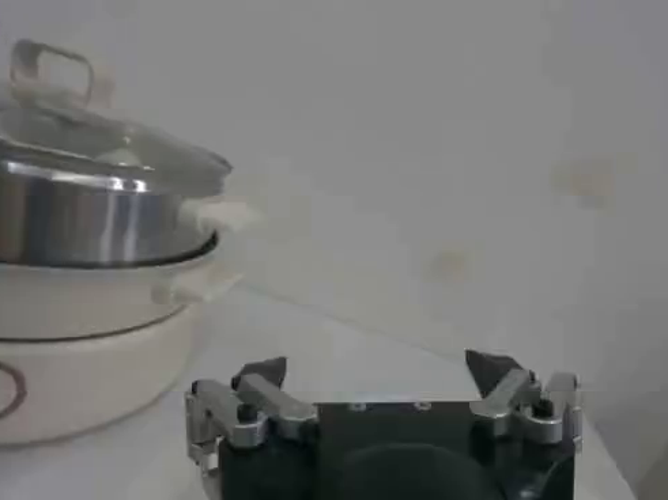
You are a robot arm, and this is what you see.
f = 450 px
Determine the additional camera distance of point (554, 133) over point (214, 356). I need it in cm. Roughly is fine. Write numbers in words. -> Eight centimetres.
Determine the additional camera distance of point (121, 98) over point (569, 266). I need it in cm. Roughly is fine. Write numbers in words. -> Ten centimetres.
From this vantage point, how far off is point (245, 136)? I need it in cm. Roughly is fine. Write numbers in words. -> Sixty-nine centimetres.
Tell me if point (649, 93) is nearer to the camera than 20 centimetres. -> No.
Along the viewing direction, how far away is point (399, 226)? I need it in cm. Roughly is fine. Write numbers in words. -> Sixty-seven centimetres.
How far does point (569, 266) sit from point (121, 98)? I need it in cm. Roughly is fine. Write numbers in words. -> Seventy-three centimetres.
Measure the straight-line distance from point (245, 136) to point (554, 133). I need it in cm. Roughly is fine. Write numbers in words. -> Forty-five centimetres.
